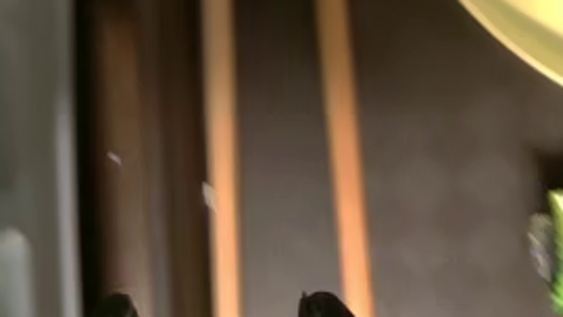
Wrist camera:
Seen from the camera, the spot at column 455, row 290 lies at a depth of 186mm.
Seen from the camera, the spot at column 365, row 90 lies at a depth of 179mm.
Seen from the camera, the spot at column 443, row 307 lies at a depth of 186mm.
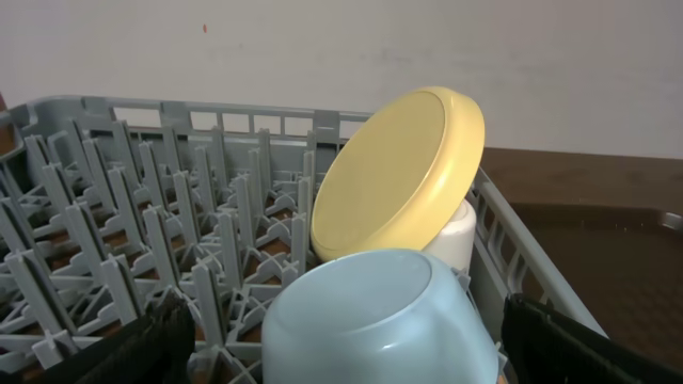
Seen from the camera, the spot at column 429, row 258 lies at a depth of 177mm.
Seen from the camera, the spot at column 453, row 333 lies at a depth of 140mm.
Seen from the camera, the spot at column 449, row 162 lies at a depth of 225mm.
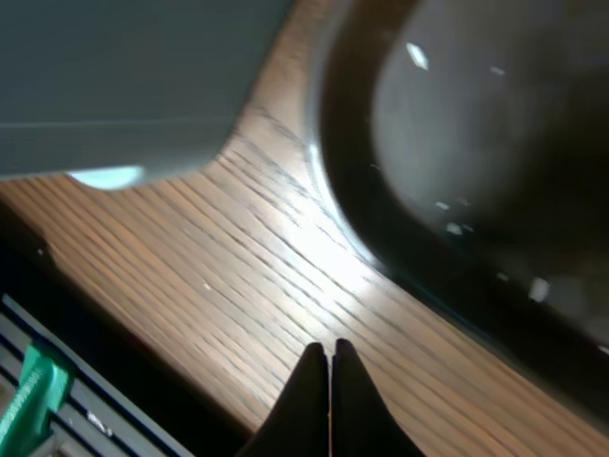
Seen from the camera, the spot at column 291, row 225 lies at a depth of 132mm.
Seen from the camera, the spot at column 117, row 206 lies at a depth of 160mm.
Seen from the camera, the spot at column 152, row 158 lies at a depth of 108mm.
